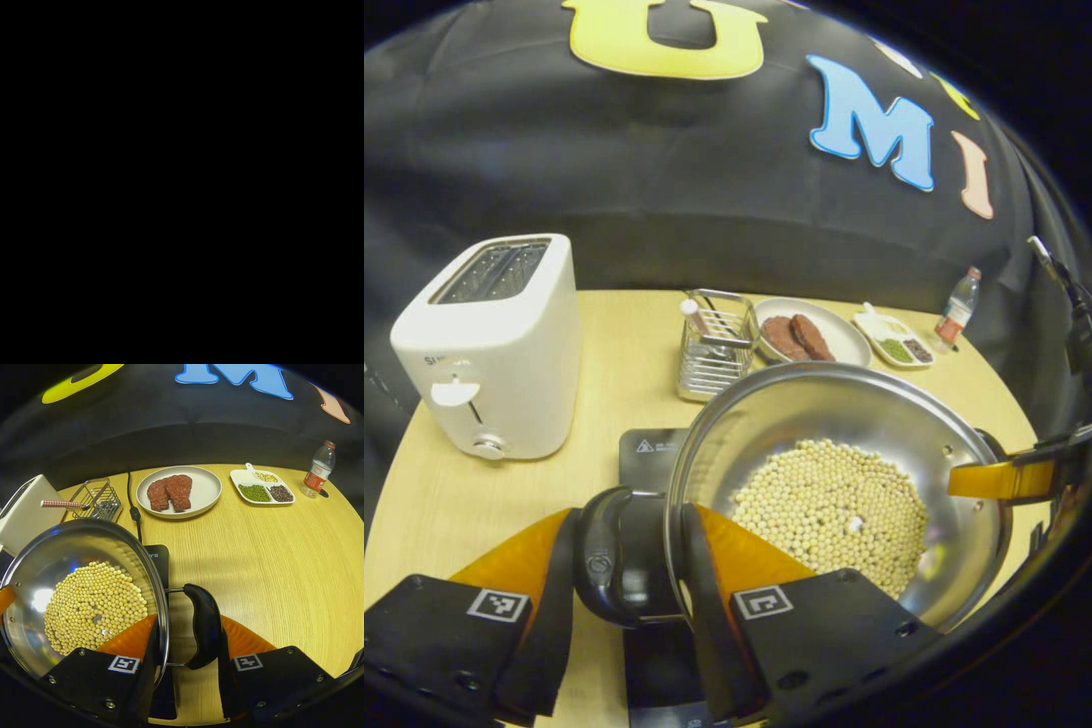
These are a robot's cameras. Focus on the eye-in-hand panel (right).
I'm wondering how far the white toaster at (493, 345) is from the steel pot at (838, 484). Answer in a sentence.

Measured in 3D, the distance from the steel pot at (838, 484) to the white toaster at (493, 345) is 0.292 meters.

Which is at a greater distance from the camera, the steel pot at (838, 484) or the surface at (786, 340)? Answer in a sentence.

Of the steel pot at (838, 484) and the surface at (786, 340), the one farther from the camera is the surface at (786, 340).

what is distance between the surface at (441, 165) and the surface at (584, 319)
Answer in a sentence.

Going straight from the surface at (441, 165) to the surface at (584, 319) covers 0.403 meters.

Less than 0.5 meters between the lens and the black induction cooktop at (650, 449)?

yes

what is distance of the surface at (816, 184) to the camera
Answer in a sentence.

The image puts the surface at (816, 184) at a depth of 0.513 meters.

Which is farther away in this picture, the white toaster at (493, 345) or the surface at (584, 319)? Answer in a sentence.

Looking at the white toaster at (493, 345) and the surface at (584, 319), the one further back is the surface at (584, 319).

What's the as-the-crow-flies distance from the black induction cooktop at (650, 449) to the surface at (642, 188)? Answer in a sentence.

The segment joining the black induction cooktop at (650, 449) and the surface at (642, 188) has a length of 0.439 meters.

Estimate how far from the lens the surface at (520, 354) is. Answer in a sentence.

Measured from the camera, the surface at (520, 354) is 0.181 meters away.

